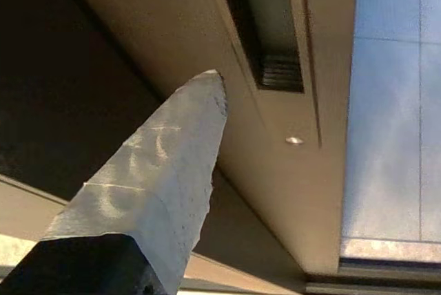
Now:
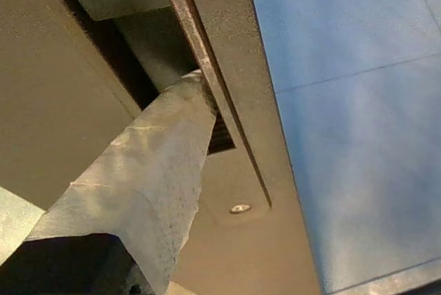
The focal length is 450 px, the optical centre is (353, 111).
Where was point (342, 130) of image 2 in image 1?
out of view
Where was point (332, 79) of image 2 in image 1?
out of view
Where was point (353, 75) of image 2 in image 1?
out of view
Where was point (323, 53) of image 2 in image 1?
out of view
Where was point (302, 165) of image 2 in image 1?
[433, 119]
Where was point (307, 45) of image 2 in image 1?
out of view
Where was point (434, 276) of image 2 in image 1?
out of view
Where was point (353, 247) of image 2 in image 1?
out of view
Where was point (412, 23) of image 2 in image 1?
out of view
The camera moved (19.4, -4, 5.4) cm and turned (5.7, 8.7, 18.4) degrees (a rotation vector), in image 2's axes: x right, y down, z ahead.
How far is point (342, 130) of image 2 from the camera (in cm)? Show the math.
Same point in image 1: out of view, so can't triangulate
Depth ≈ 131.6 cm
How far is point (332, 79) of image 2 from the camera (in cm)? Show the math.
Same point in image 1: out of view, so can't triangulate
Depth ≈ 140.0 cm
